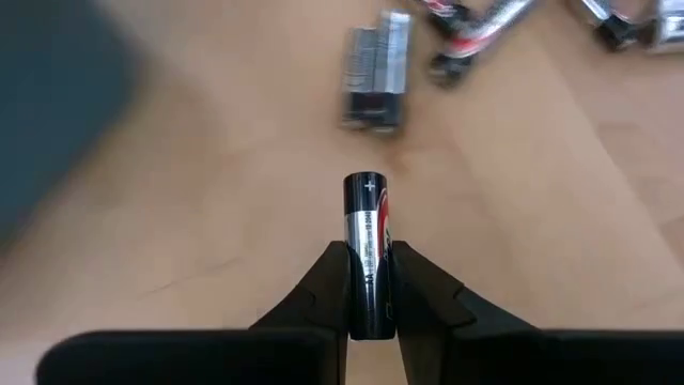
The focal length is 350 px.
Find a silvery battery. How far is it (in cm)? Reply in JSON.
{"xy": [359, 71], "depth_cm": 14.0}
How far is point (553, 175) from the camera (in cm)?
12.7
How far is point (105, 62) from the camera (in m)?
0.159
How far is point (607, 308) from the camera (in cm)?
11.4
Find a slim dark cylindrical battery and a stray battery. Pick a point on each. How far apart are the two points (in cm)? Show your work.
Slim dark cylindrical battery: pixel (369, 240), depth ≈ 9.7 cm
Stray battery: pixel (378, 54), depth ≈ 13.9 cm
Offset across the image ≈ 7.0 cm
Depth offset = 13.9 − 9.7 = 4.2 cm
Total distance = √(offset across the image² + depth offset²) = √(7.0² + 4.2²) = 8.2 cm
